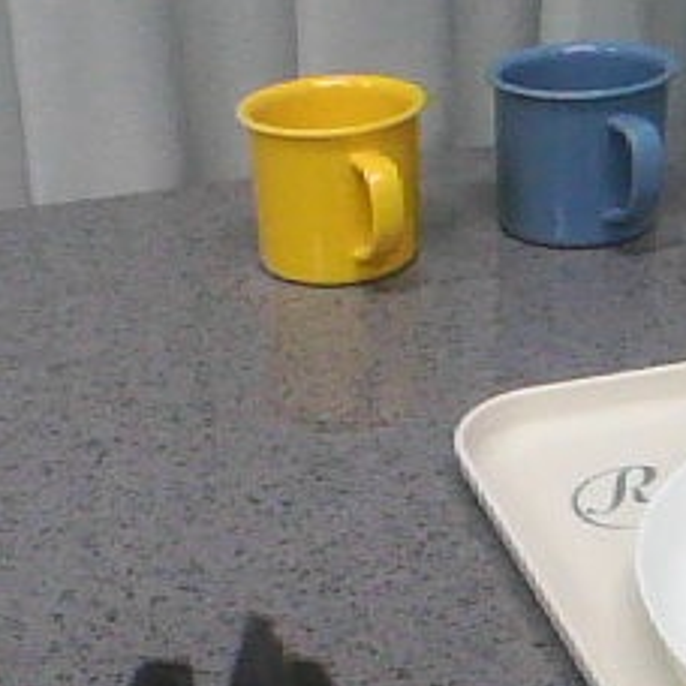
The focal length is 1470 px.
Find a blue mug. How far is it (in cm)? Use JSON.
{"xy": [579, 106], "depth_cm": 58.6}
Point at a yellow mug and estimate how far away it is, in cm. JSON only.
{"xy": [338, 136], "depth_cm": 57.1}
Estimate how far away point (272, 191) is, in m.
0.603
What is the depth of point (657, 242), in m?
0.618
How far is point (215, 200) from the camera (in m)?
0.716
